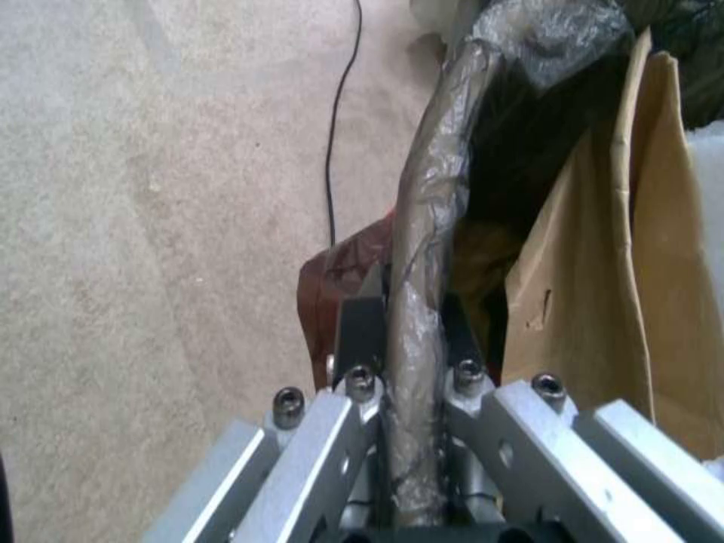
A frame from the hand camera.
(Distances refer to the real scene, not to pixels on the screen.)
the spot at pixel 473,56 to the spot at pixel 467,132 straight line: 0.02m.
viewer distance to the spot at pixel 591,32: 0.14m.
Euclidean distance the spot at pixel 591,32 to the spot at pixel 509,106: 0.04m.
